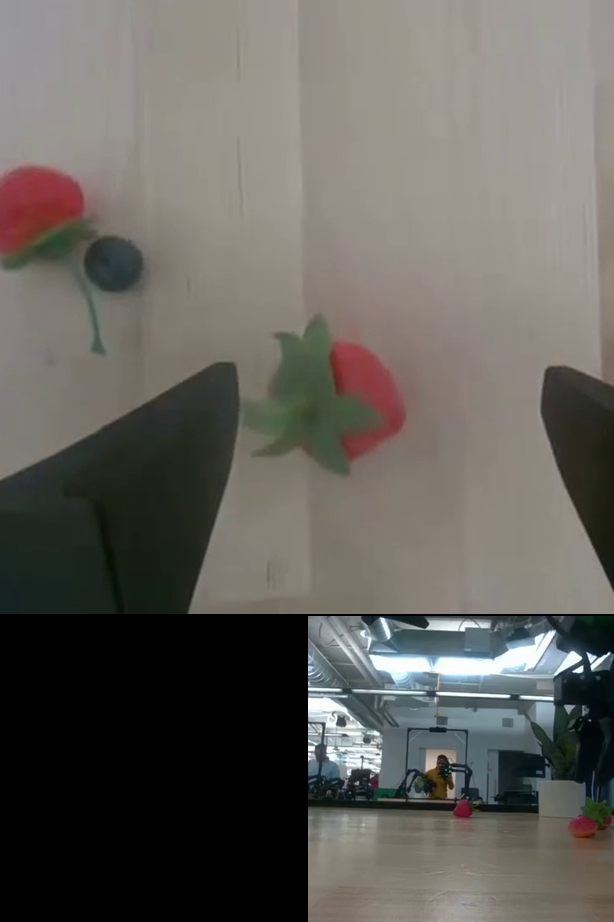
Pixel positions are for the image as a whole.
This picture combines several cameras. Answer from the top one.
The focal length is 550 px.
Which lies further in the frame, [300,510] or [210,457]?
[300,510]

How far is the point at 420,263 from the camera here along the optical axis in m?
0.17

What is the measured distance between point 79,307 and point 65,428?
3.5cm

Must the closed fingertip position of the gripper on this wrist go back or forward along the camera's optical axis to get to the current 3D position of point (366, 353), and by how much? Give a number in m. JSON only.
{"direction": "forward", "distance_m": 0.057}

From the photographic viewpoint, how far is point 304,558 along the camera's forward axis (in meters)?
0.17

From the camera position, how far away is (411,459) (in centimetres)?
17.0

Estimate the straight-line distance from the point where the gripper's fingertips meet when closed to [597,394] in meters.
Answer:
0.04

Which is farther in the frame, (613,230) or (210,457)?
(613,230)

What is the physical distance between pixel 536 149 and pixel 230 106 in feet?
0.32

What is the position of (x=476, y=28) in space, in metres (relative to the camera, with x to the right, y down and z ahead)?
(0.054, -0.089, 0.172)

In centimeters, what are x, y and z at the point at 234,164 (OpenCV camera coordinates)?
(-2.1, -4.3, 16.8)

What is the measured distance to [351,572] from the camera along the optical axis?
6.65 inches

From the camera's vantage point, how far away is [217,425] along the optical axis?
0.307 feet

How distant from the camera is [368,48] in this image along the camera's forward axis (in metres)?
0.17

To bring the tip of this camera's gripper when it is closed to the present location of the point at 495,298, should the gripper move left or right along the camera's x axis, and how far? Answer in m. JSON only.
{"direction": "right", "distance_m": 0.042}

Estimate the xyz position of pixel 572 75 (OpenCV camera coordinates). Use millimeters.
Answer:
(86, -75, 173)

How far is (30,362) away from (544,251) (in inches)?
6.28

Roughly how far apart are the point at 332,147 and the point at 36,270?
0.307 feet

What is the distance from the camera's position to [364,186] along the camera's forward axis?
0.557ft

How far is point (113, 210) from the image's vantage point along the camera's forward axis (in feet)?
0.54

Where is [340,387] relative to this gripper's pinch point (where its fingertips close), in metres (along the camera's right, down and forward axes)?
(-0.009, 0.004, 0.043)

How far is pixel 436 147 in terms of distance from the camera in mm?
171

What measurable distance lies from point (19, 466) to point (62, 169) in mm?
86

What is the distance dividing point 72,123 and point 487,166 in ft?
0.41
